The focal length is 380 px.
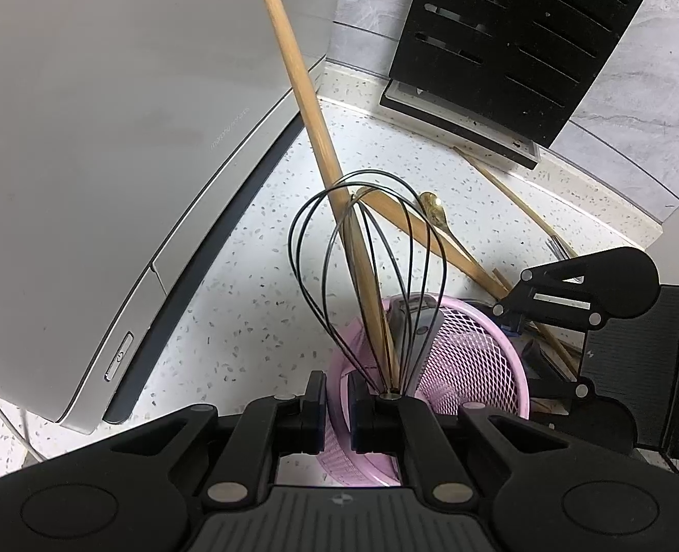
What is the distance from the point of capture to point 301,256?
28.4cm

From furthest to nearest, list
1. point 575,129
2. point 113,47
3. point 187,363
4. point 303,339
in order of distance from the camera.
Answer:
point 575,129 → point 303,339 → point 187,363 → point 113,47

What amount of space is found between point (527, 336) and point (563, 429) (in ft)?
0.400

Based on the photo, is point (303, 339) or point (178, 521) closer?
point (178, 521)

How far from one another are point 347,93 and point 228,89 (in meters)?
0.220

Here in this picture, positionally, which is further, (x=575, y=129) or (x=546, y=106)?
(x=575, y=129)

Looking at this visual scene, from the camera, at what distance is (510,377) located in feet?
0.522

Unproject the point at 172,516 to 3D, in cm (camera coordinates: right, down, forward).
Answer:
(-2.7, 3.8, 4.9)

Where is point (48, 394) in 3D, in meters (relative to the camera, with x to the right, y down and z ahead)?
(-0.125, 0.050, 0.124)

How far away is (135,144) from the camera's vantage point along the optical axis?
0.136 meters

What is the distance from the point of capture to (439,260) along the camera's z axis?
0.998ft

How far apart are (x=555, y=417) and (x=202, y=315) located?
22.6 centimetres

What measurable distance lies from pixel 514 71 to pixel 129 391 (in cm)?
37.0

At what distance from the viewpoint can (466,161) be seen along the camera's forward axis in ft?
1.253

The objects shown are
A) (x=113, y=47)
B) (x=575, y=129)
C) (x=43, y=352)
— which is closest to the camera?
(x=113, y=47)

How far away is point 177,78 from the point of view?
0.141 m

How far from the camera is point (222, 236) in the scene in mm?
278

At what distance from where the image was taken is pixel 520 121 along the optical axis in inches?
11.67

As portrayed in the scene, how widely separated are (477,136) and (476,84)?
0.055m

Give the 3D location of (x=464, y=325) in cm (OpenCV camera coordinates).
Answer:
(5.8, 2.3, 17.2)

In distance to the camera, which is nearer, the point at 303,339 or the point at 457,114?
the point at 303,339

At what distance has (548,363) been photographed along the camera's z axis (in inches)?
10.36

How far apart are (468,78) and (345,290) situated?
208 millimetres
